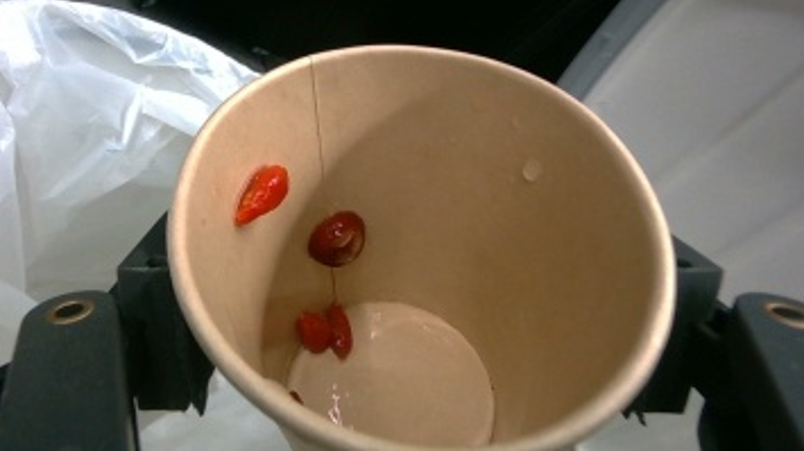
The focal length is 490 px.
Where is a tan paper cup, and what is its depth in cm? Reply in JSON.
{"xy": [424, 139], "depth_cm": 10.7}
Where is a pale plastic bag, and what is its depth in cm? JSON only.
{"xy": [44, 98], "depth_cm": 15.0}
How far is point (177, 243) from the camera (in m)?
0.07
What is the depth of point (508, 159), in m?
0.10
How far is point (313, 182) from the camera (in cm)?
10.8
